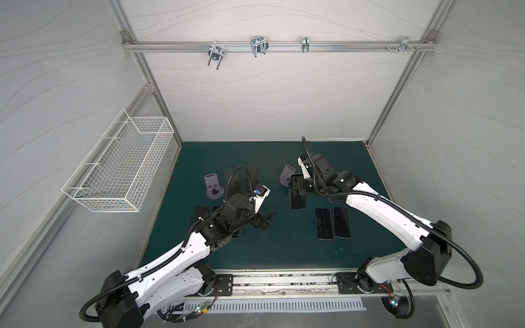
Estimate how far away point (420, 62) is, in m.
0.878
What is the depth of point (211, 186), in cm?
96.2
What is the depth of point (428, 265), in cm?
42.3
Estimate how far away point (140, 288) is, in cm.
41.5
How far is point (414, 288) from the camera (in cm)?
75.7
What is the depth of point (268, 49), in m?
0.801
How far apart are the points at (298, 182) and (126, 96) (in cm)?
76.3
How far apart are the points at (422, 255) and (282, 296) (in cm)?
51.2
